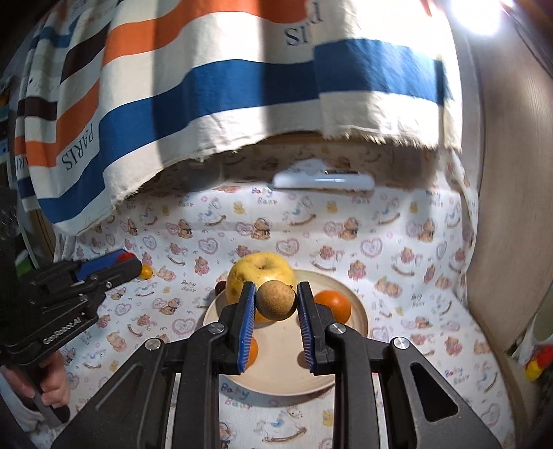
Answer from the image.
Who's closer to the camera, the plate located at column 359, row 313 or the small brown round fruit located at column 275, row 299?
Should be the small brown round fruit.
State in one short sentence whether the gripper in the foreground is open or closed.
The gripper is closed around a small brown round object.
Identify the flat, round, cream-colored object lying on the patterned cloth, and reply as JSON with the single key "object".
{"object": "plate"}
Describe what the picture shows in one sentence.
A black gripper holds a small brown round object above a plate of fruit on a patterned cloth, with a striped fabric hanging above and a second gripper-like device at the left.
